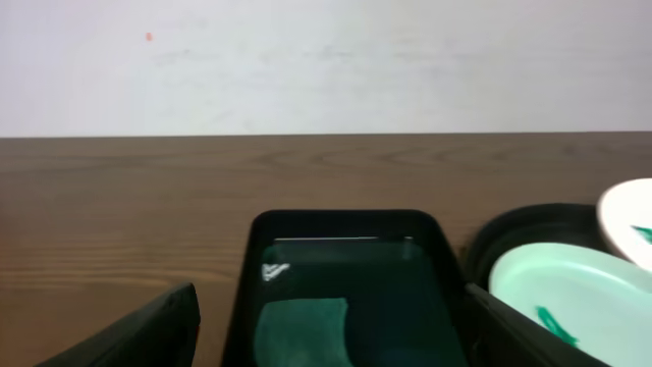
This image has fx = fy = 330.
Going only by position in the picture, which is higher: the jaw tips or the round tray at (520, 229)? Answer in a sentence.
The round tray at (520, 229) is higher in the picture.
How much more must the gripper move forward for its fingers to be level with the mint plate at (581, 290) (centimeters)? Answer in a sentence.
In the pointing direction, the distance still to close between the jaws and the mint plate at (581, 290) is 16.3 cm.
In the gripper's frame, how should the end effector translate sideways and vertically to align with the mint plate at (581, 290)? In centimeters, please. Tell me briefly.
You'd move 23.7 cm to the right and 15.3 cm down.
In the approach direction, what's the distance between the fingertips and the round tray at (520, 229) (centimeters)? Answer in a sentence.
The axial distance from the jaws to the round tray at (520, 229) is 25.4 cm.
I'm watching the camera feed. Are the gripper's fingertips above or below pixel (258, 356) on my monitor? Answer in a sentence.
In the photo, the gripper's fingertips are above pixel (258, 356).
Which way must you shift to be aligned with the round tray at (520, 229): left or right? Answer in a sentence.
For alignment with the round tray at (520, 229), the direction of travel is right.
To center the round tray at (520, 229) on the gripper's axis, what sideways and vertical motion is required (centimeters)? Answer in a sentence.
Move the gripper 22.4 cm to the right and 14.7 cm down.
